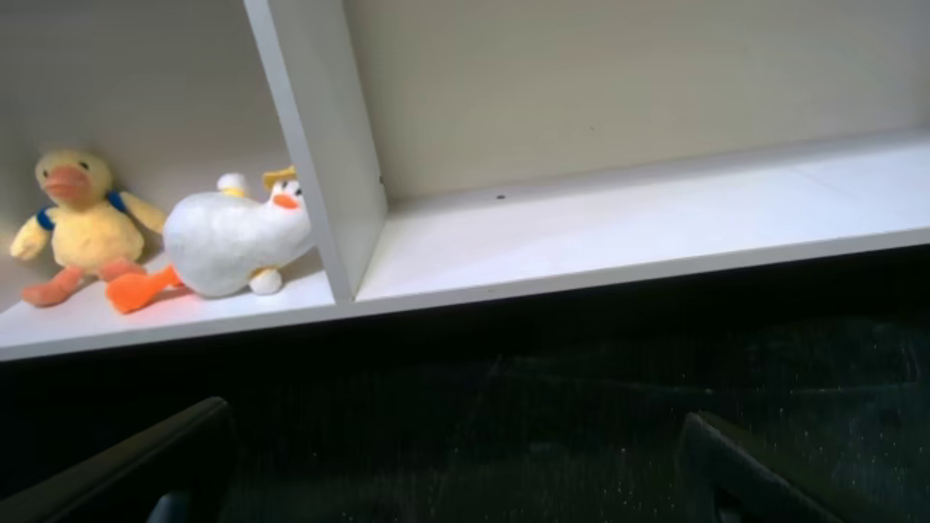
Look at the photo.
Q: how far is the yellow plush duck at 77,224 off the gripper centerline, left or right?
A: Left 12.9 inches
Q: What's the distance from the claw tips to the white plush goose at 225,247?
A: 11.2 inches
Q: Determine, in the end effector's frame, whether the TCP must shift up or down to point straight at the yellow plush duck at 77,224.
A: Down
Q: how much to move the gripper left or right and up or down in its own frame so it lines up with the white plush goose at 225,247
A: Left 6.6 inches, then down 2.8 inches
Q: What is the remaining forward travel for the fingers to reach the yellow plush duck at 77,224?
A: 11.3 inches
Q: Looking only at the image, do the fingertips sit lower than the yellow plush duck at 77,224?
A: Yes
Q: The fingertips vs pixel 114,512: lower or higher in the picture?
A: Higher
